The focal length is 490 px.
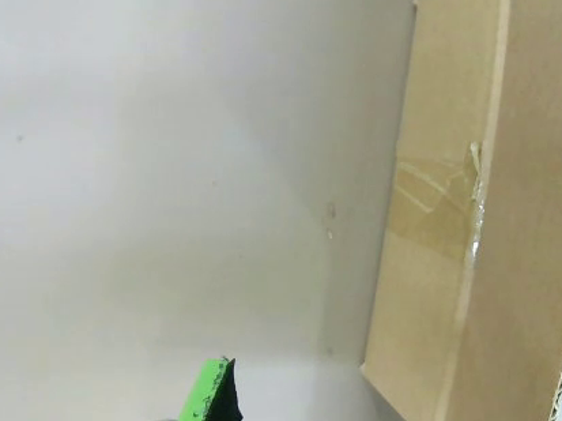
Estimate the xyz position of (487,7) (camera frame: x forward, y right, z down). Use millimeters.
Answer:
(206, 94, -98)

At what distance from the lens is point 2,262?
0.264 m

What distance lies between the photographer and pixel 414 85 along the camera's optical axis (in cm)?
28.9

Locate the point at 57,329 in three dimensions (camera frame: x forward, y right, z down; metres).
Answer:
(0.274, -0.137, 0.068)

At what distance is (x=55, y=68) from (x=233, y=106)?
108 mm

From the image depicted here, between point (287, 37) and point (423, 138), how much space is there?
10.0 centimetres

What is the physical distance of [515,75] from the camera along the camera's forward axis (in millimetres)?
171

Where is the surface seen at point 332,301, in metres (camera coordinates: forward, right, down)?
(0.308, 0.032, 0.058)

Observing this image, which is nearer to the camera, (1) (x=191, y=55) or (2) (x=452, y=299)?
(2) (x=452, y=299)

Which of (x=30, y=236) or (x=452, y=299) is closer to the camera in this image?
(x=452, y=299)

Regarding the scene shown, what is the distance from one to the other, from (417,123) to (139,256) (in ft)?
0.586

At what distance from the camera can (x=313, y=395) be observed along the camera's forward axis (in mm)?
312

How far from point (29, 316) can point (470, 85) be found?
0.276 meters

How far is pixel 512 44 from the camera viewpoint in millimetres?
178

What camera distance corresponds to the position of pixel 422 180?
0.262m

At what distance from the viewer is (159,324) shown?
287mm

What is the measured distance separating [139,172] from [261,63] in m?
0.094

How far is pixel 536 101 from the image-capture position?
0.149 m

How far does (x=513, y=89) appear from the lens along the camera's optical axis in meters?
0.172

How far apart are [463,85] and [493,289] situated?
10.7 cm
